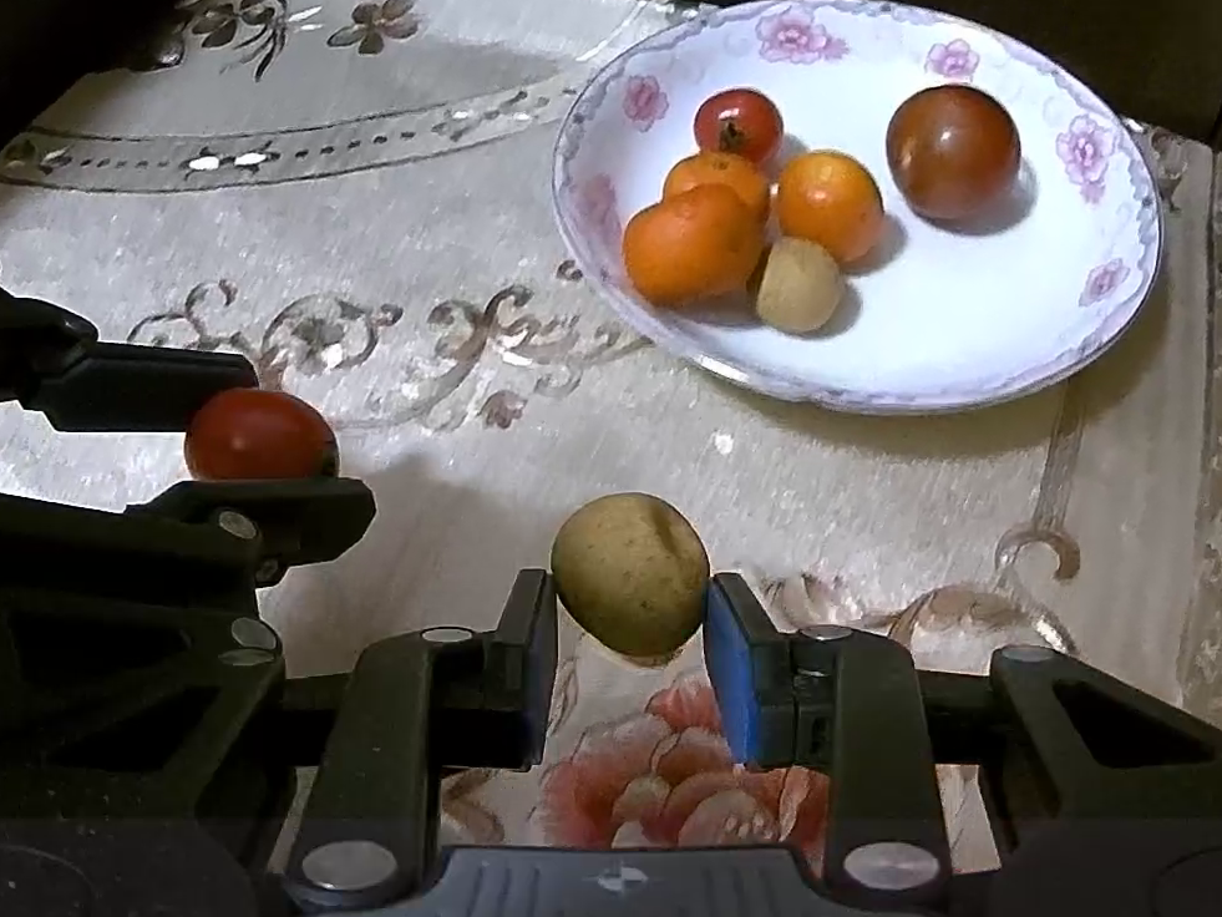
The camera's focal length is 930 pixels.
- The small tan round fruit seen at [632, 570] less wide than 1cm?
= no
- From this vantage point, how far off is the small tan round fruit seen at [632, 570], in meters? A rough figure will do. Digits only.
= 0.13
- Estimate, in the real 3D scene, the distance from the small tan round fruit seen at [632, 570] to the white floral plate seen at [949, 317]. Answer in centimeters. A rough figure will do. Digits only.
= 15
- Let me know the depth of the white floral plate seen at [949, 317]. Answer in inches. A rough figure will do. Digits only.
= 10
